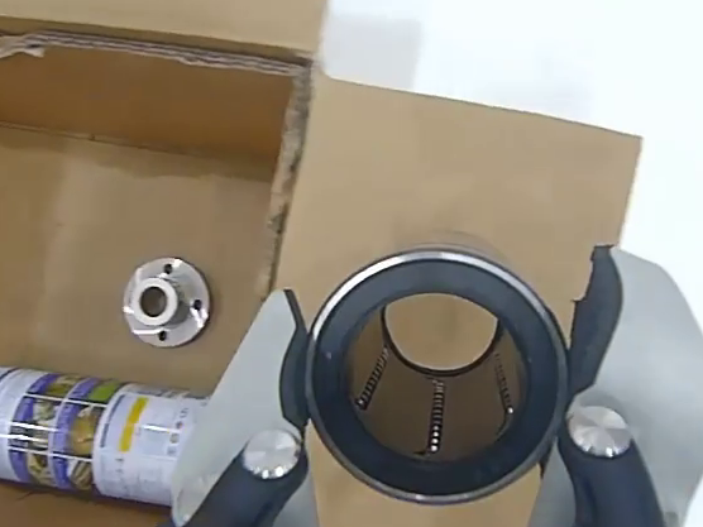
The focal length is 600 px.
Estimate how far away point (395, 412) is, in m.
0.127
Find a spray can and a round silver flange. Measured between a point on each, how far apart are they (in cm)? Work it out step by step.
Spray can: at (24, 426), depth ≈ 31.6 cm
Round silver flange: at (165, 296), depth ≈ 37.6 cm
Difference in the image plane ≈ 8.8 cm
Depth difference = 37.6 − 31.6 = 6.0 cm
Total distance = √(difference in the image plane² + depth difference²) = √(8.8² + 6.0²) = 10.7 cm
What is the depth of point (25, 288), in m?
0.384
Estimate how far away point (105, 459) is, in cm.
31.2
